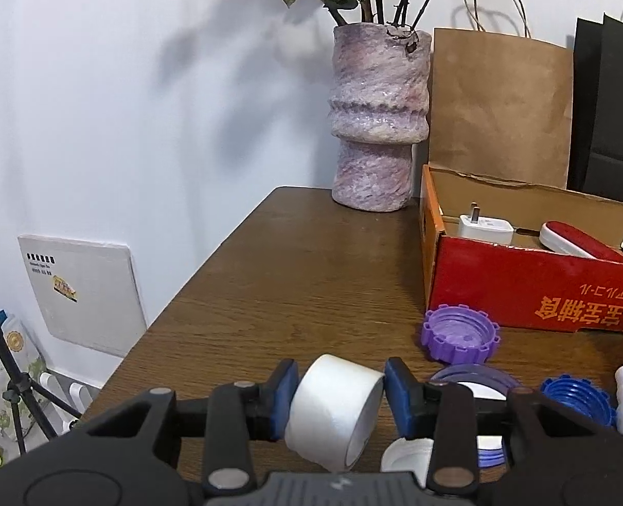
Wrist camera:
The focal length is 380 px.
Looking through the camera, the white tape roll at column 332, row 413 is about 0.121 m away.
Looking through the camera, the blue cap at column 579, row 395 is about 0.178 m away.
Looking through the camera, the wooden table at column 294, row 279 is about 0.336 m away.
Looking through the camera, the box at column 551, row 289 is about 0.243 m away.
Looking through the camera, the white plug adapter at column 486, row 228 is about 0.318 m away.
Looking through the camera, the purple cap at column 461, row 333 is about 0.238 m away.
The spot at pixel column 276, row 253 is at a depth of 0.381 m.
